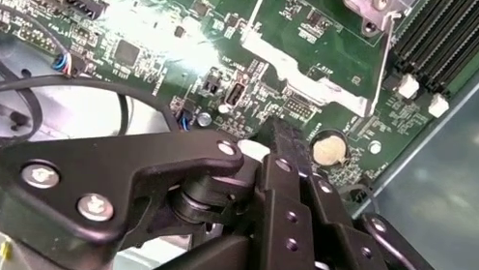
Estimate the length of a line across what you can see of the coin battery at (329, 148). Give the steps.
Physical span ≈ 2.2 cm
Opposite edges: (323, 131), (335, 165)
Span in pixels = √((335 − 323)² + (165 − 131)²) = 36 px
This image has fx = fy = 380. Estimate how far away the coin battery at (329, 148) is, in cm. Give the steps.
Depth = focal length × physical span / span in pixels = 380 × 2.2 / 36 = 23.2 cm
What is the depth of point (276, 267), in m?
0.08
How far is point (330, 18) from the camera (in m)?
0.19
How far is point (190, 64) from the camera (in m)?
0.20
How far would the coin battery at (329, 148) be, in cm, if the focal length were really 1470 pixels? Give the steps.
Depth = focal length × physical span / span in pixels = 1470 × 2.2 / 36 = 89.8 cm
